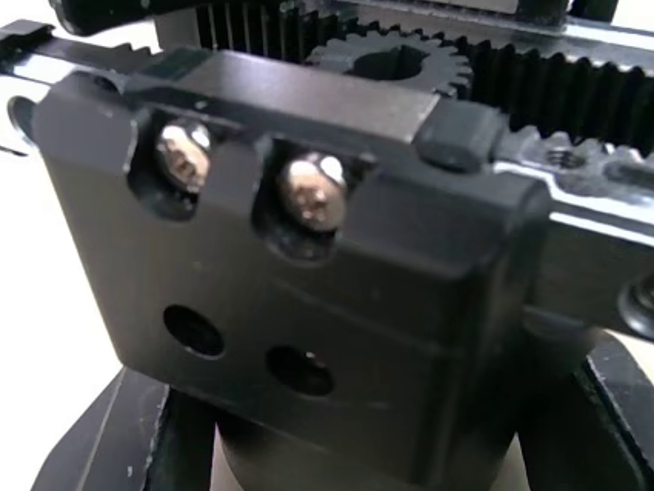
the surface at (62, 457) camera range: 0.061 meters
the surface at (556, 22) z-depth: 0.067 meters
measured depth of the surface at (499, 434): 0.069 meters
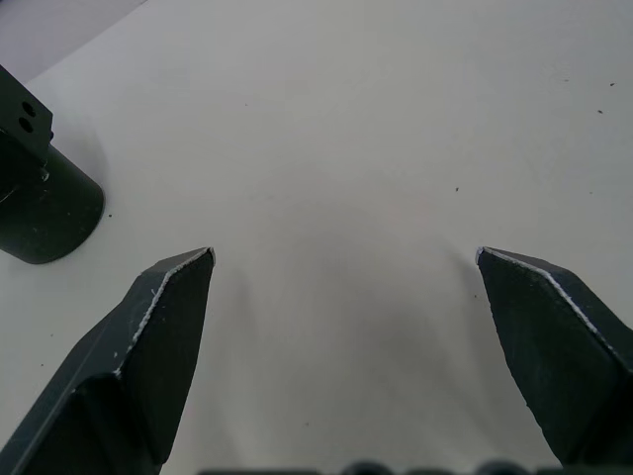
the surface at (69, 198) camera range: 0.175 meters
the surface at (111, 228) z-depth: 0.186 meters
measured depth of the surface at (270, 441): 0.109 meters
